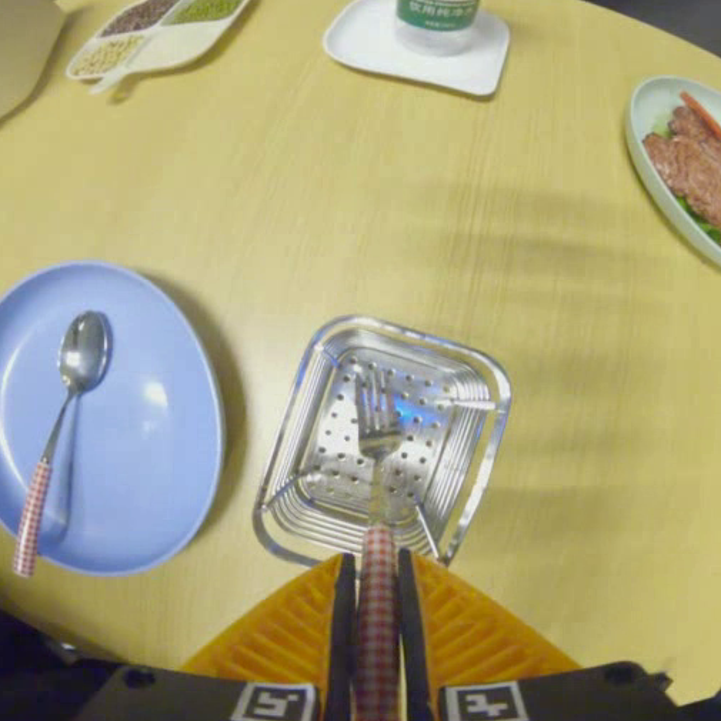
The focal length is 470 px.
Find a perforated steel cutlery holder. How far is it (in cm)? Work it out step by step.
Location: (467, 381)
Opposite edges: (283, 418), (486, 482)
Apparent size = sqrt((486 - 283)^2 + (482 - 418)^2) = 213 px
Real size: about 12.3 cm
Depth = focal length * real size / apparent size = 470 * 12.3 / 213 = 27.1 cm
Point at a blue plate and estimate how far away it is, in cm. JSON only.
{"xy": [146, 454], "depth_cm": 25.7}
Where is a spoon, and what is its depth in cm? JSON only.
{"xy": [83, 349], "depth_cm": 25.1}
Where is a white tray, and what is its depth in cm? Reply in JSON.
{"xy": [380, 40], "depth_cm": 27.2}
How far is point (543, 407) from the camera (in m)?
0.270
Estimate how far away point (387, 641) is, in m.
0.104
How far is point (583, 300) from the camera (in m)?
0.272
